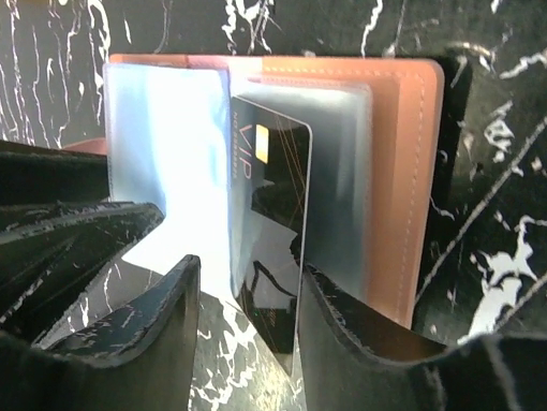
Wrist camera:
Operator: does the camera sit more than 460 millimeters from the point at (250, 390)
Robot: no
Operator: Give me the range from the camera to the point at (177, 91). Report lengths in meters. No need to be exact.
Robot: 0.16 meters
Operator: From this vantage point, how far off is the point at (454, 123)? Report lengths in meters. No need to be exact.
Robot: 0.11 meters
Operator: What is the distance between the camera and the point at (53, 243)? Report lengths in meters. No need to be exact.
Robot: 0.15 meters
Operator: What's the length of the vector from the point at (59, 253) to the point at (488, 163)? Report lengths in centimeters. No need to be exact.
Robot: 15 centimeters
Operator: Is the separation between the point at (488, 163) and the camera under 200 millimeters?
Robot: yes
